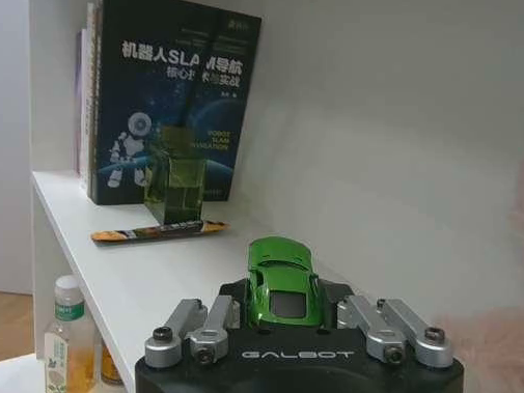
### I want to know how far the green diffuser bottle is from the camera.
Approx. 45.7 cm

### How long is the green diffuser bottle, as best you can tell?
Approx. 11.3 cm

